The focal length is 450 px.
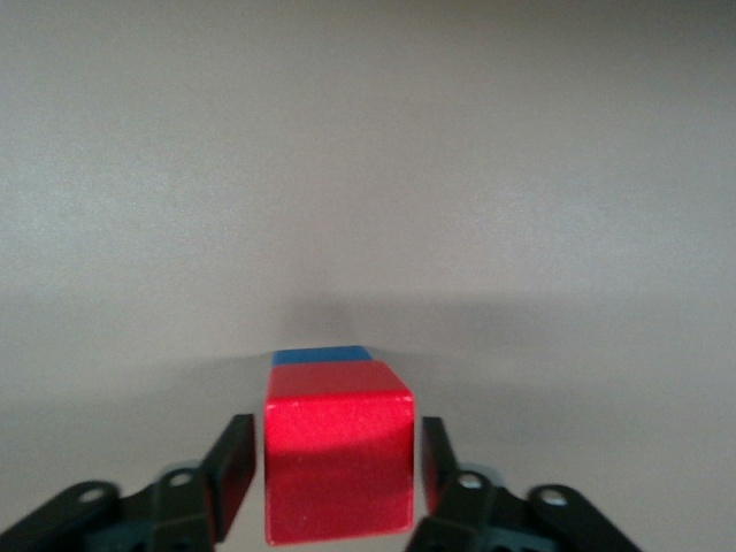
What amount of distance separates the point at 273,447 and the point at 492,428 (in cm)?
15.9

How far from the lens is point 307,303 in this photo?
240 millimetres

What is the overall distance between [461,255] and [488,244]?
0.056 ft

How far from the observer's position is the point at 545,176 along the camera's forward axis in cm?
25.9

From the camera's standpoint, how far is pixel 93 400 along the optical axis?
0.225 m

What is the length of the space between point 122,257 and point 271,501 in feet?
0.492

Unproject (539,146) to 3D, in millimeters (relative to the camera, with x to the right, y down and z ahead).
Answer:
(98, -76, 257)

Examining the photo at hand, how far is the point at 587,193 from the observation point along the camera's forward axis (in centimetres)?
26.3

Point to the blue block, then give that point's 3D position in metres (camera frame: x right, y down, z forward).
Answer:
(320, 355), at (-0.026, 0.039, 0.225)

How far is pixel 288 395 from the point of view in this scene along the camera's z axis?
0.490 feet

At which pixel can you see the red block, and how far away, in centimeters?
(337, 461), 14.7 centimeters

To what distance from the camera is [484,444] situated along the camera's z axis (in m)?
0.260

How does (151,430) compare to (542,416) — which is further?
(542,416)

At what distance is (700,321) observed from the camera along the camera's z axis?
279mm

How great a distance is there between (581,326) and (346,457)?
0.182 meters

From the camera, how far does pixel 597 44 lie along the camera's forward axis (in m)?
0.260

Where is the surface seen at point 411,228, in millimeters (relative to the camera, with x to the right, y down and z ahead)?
(22, -27, 247)

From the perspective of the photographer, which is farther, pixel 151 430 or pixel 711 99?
pixel 711 99
